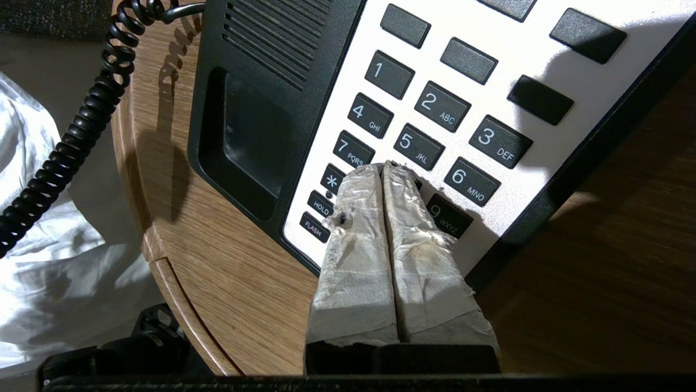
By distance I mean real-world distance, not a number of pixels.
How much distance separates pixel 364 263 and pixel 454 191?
1.75 inches

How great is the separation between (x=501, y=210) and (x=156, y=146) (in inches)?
8.82

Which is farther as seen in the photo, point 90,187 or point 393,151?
point 90,187

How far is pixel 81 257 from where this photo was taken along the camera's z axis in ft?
1.711

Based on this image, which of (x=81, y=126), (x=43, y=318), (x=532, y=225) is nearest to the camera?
(x=532, y=225)

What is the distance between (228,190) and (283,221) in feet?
0.116

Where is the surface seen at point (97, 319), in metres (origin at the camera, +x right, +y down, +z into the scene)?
(-0.418, 0.199, 0.578)

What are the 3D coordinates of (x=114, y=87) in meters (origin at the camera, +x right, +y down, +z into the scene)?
(-0.138, -0.066, 0.204)

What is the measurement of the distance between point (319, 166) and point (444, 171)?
50 millimetres

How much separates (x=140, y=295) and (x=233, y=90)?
2.009 ft

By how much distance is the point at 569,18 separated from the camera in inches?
3.20

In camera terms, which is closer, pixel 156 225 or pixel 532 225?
pixel 532 225

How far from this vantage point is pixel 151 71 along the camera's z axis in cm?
21.9

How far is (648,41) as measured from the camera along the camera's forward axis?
75 mm

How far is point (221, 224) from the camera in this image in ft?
0.735

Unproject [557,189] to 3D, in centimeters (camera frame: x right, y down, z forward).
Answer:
(5.7, -0.3, 9.5)

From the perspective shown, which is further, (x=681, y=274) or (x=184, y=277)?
(x=184, y=277)

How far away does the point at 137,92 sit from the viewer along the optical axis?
0.764ft

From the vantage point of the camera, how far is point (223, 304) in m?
0.245

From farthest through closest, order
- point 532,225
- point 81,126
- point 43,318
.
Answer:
point 43,318 → point 81,126 → point 532,225

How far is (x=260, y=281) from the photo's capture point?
219mm

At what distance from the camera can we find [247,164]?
17.3cm

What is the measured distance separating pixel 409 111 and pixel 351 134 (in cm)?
2.4
